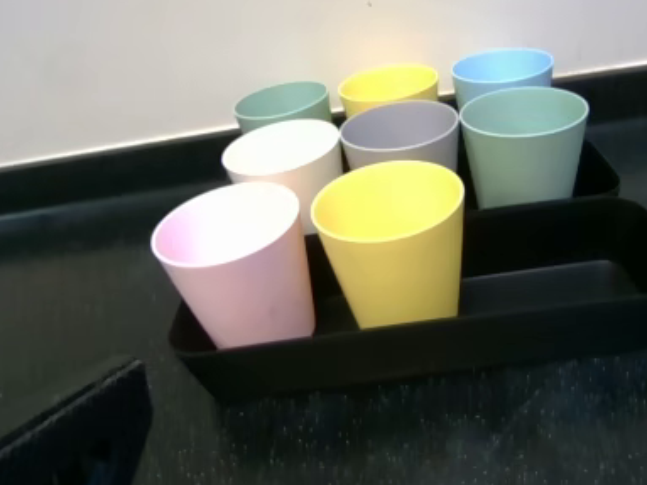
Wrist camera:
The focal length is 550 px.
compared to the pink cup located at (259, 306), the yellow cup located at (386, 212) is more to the right in this shot.
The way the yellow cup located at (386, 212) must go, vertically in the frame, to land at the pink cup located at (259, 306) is down.
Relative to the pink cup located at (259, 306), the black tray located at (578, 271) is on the right in the image.
